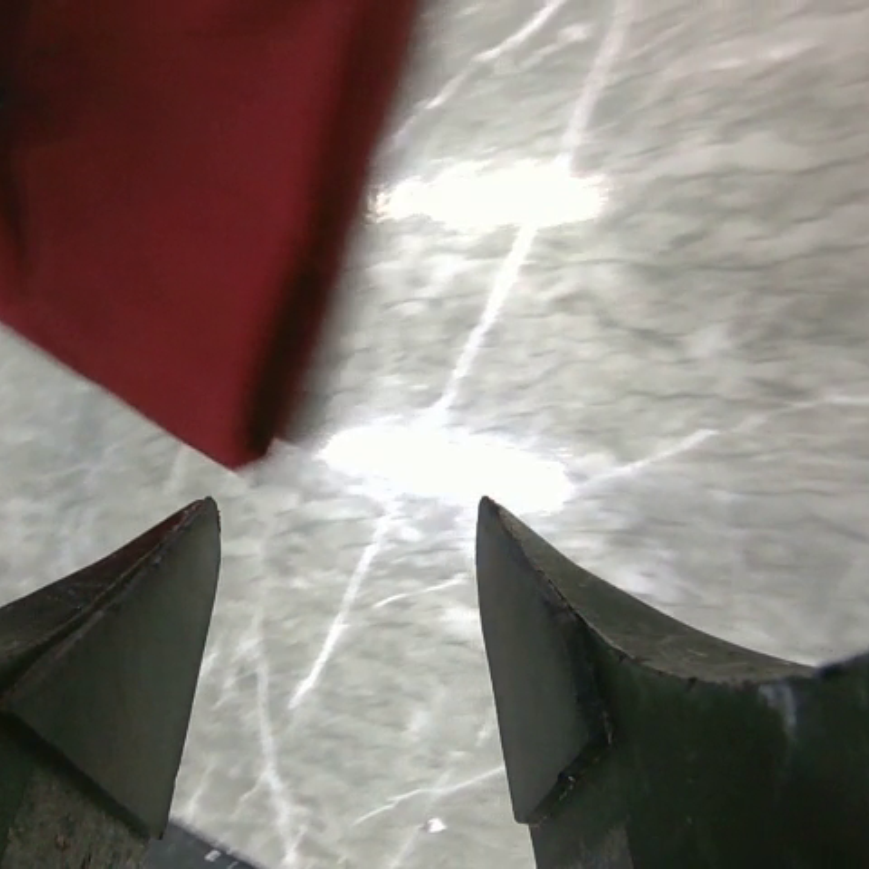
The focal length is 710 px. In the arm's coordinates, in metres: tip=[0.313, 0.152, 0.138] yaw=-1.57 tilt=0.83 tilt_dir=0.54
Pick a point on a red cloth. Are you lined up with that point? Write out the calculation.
Red cloth: at (156, 207)
Going straight down, the gripper lands at: (529, 423)
Gap right in the image ~ -0.143 m
Gap up in the image ~ 0.080 m
Image right, in the arm's axes = (cos(yaw), sin(yaw)) = (cos(-1.57), sin(-1.57)) = (0.001, -1.000)
Image up, in the arm's axes = (-sin(yaw), cos(yaw)) = (1.000, 0.001)
Move = gap right * image right + gap up * image up = -0.143 * (0.001, -1.000) + 0.080 * (1.000, 0.001) = (0.080, 0.143) m
New position = tip + move = (0.313, 0.152) + (0.080, 0.143) = (0.393, 0.295) m
Length of the move = sqrt(0.080**2 + 0.143**2) = 0.164 m
Lined up (within 0.02 m)? 0.164 >= 0.02, so no
